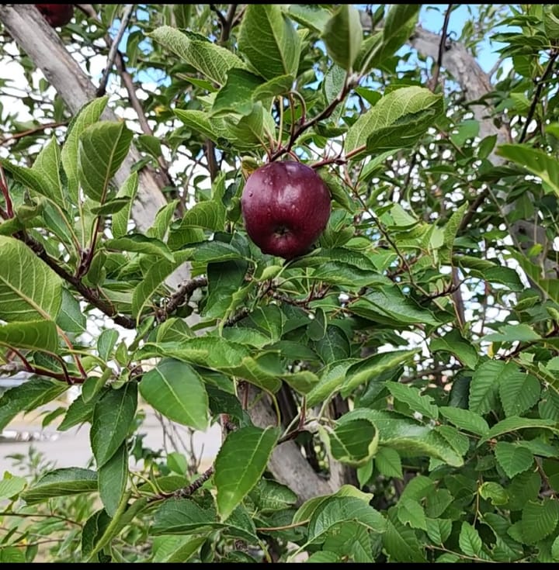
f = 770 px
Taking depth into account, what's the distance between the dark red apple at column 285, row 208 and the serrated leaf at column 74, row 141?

approx 6.8 inches

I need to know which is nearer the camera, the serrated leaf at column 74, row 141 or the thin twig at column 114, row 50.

That would be the serrated leaf.

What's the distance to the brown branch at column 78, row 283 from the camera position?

22.1 inches, roughly.

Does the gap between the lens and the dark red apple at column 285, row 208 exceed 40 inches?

no

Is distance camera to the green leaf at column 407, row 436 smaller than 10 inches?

no

